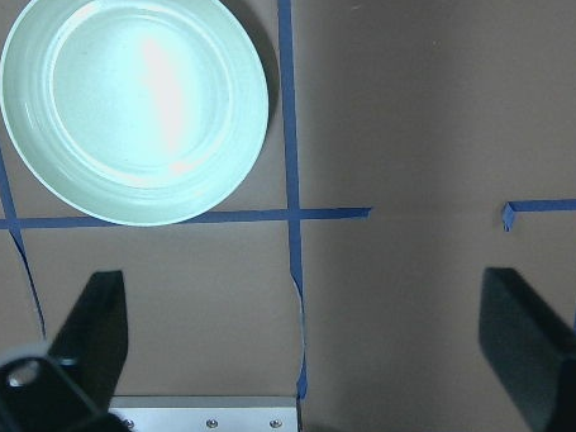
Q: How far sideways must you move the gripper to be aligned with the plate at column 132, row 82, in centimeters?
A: left by 11.2cm
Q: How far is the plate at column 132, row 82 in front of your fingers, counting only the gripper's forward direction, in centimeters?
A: approximately 29.0cm
